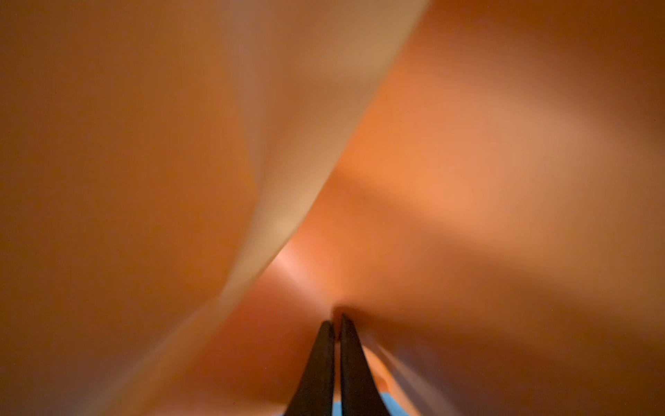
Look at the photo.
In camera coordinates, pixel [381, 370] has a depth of 9.4 cm.
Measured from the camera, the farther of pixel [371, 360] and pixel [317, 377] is pixel [371, 360].
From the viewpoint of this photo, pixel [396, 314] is 8.7 cm away.
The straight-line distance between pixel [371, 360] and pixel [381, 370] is 0.5 cm.
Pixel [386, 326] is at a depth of 8.9 cm.
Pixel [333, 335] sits 8.4 cm from the camera.
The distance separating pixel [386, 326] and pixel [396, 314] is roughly 0.6 cm.
